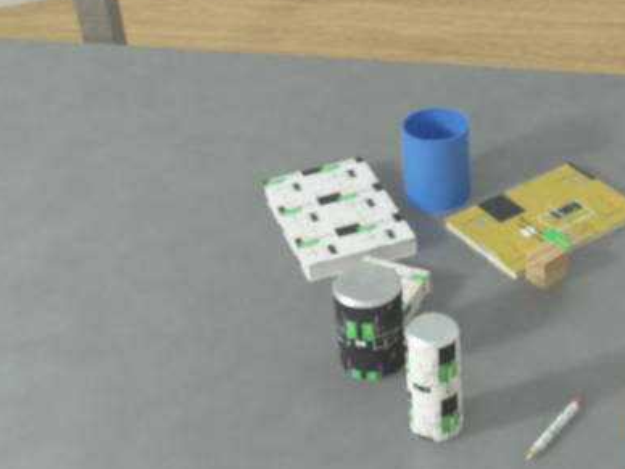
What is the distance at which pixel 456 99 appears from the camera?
1819mm

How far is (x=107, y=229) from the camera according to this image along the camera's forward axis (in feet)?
5.343

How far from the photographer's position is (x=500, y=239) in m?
1.508

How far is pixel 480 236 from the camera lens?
1518 mm

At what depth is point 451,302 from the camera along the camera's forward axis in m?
1.437

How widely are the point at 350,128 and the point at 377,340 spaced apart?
0.545 meters

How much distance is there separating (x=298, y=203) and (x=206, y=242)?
126mm

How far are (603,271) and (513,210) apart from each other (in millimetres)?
156

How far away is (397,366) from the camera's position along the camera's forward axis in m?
1.337

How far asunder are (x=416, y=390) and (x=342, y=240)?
0.335m

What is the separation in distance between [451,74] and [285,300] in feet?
1.886

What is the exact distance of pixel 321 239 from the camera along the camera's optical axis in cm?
152.1

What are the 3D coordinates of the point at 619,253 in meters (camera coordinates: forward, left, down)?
(1.480, -0.373, 0.023)

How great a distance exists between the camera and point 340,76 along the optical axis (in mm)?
1908

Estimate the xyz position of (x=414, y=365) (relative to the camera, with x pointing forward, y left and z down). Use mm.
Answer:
(1200, -100, 127)

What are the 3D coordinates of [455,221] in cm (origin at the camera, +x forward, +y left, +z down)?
(154.8, -17.9, -1.6)

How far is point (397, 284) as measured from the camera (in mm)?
1296
